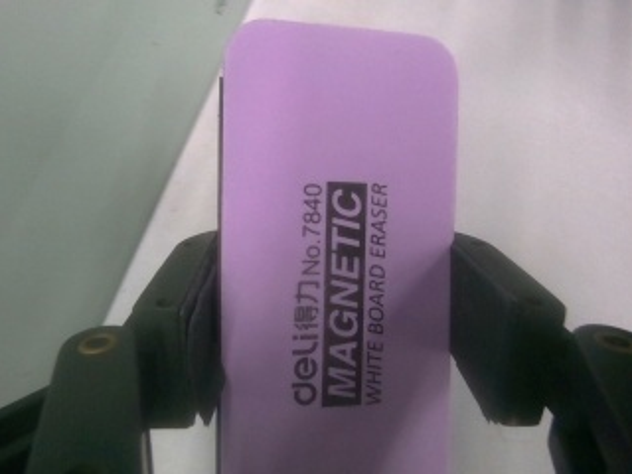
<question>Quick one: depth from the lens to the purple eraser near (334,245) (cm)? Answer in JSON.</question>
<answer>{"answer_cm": 8}</answer>
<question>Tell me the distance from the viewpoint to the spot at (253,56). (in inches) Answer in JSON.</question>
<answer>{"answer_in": 3}</answer>
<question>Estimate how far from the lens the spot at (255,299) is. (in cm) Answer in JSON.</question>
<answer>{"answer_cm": 8}</answer>
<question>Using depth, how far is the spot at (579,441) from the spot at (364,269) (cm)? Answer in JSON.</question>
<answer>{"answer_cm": 4}</answer>
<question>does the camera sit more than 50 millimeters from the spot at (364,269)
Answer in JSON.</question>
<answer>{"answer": true}</answer>
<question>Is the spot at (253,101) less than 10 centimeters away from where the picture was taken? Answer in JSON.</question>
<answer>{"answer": true}</answer>
